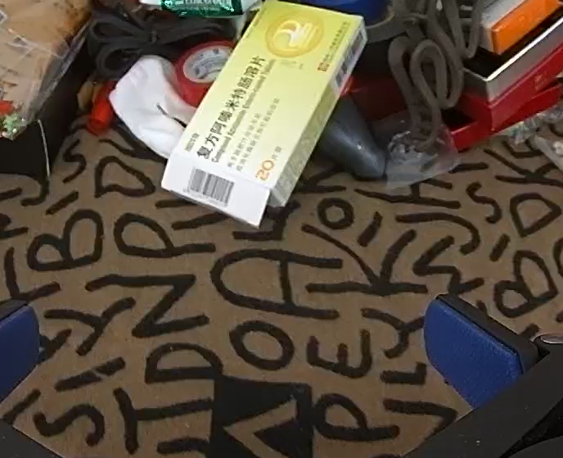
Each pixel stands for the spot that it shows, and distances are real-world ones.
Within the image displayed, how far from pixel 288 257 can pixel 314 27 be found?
0.444 feet

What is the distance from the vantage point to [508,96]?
13.88 inches

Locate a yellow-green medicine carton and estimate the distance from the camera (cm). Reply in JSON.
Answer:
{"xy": [267, 106], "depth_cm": 33.1}

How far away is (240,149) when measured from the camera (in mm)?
325

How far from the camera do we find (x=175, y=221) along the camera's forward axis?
0.330 meters

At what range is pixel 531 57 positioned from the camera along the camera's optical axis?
349mm

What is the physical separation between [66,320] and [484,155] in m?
0.279

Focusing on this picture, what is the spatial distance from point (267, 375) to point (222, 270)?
6.3 cm

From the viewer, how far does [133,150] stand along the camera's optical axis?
0.364 m

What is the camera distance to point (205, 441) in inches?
9.88

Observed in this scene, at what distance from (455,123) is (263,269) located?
0.164m

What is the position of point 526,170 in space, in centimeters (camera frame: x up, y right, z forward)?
(3.5, 16.4, 38.5)

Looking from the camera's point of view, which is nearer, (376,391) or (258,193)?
(376,391)

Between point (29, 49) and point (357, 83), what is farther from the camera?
point (357, 83)

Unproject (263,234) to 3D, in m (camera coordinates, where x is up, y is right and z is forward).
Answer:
(-0.003, -0.009, 0.330)

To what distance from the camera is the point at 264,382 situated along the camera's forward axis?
0.273 metres

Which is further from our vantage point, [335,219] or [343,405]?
[335,219]

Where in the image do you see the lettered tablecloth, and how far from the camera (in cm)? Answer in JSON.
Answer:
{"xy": [177, 281], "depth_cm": 30.4}

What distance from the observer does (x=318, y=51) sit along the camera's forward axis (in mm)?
337
